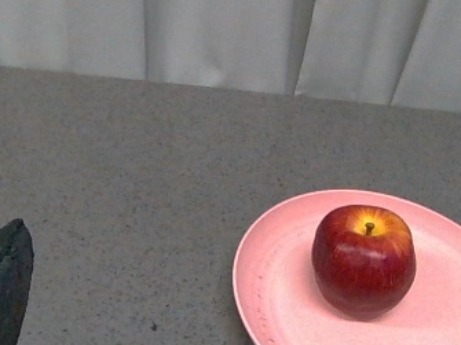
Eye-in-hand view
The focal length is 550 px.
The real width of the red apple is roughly 74 mm.
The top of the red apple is 79 mm above the work surface.
